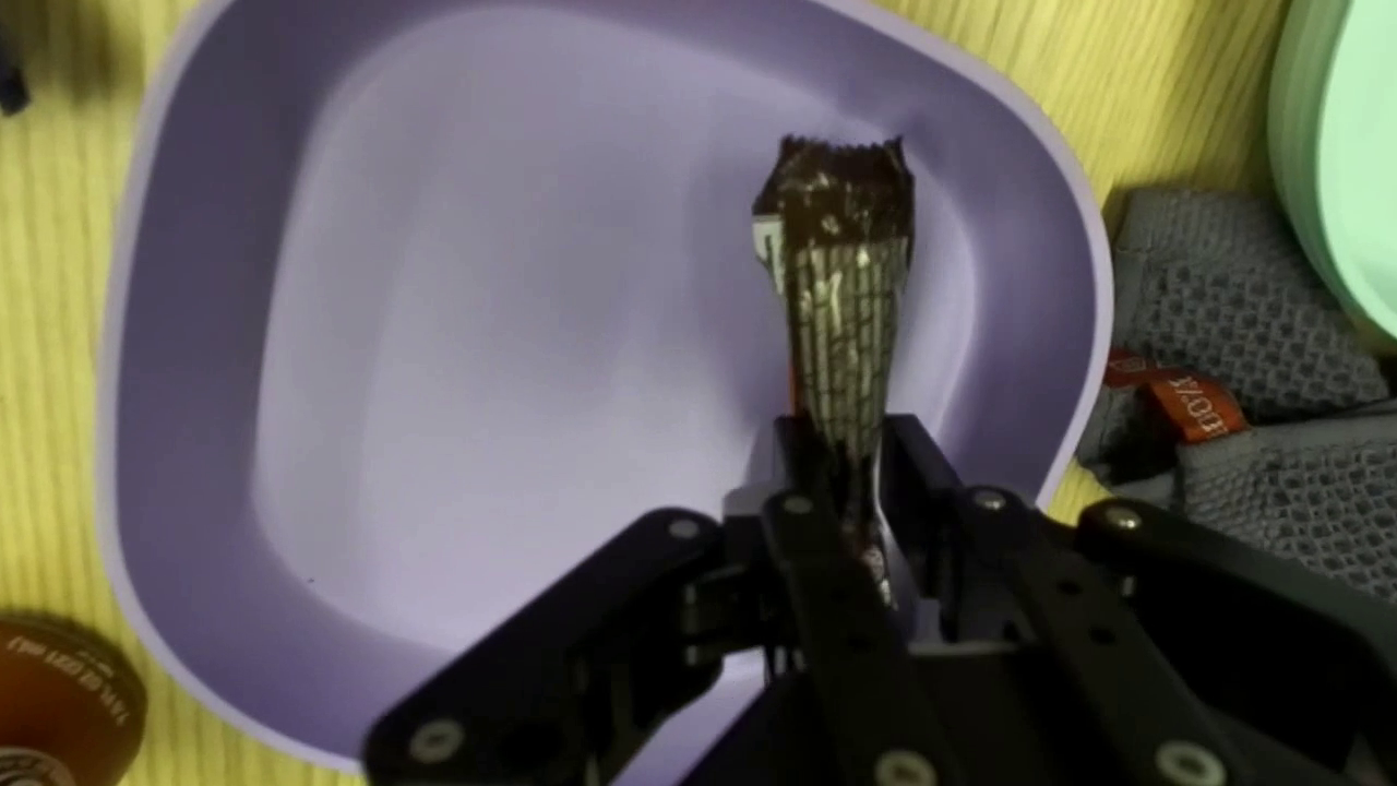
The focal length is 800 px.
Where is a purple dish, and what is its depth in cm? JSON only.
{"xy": [469, 326], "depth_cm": 17.3}
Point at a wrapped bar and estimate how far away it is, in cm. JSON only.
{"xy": [842, 283], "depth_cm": 14.1}
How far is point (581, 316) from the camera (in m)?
0.18
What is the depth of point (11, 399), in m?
0.17
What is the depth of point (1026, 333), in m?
0.18
